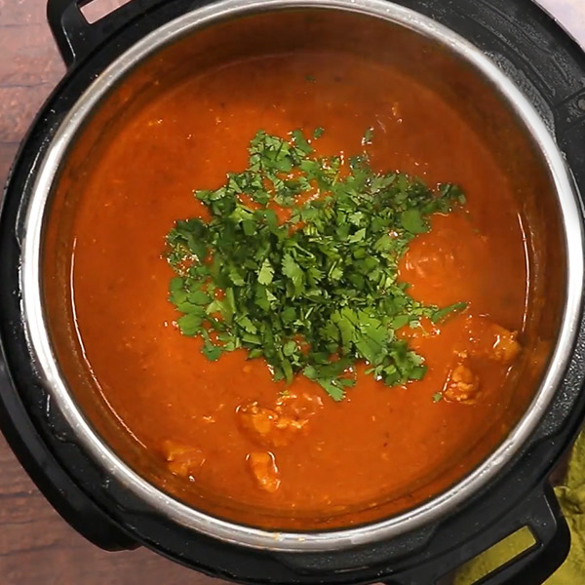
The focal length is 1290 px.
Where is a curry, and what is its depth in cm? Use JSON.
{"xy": [257, 393], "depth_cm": 54.0}
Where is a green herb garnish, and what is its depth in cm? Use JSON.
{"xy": [307, 266], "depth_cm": 52.9}
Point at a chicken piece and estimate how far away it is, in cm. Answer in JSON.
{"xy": [269, 425], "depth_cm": 53.6}
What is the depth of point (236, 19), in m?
0.518
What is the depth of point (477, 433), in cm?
54.2
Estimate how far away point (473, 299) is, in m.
0.550
